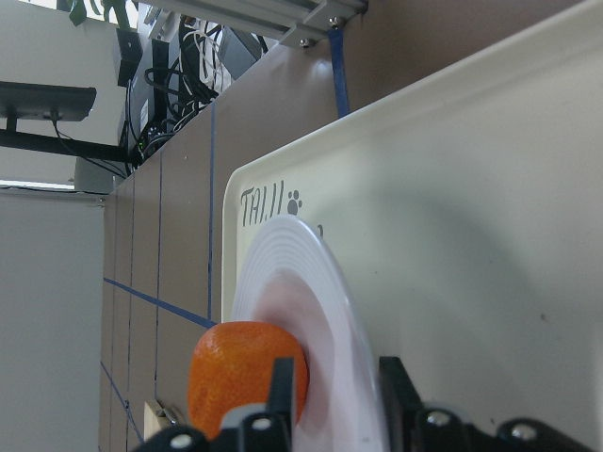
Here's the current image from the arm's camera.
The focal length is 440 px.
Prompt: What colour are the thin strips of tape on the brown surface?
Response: The strips of tape are blue.

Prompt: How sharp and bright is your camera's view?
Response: Slightly soft, with dim, uneven light.

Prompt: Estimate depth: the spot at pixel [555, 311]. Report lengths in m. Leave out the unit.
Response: 0.149

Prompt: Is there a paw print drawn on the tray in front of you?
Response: Yes, there is a dark paw print next to the lettering on the tray.

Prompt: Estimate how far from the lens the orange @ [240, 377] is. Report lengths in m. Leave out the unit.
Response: 0.206

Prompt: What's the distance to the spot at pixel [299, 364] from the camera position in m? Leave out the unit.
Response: 0.214

